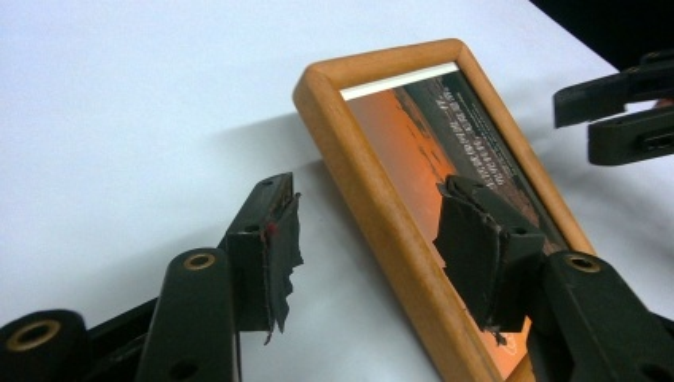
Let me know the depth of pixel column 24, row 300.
12.6 cm

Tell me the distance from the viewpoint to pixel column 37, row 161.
15.5 cm

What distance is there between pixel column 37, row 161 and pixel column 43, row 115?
2.9 cm

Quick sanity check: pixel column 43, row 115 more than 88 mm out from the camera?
yes

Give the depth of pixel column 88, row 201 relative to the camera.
15.2 cm

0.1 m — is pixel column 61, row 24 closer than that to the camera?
no

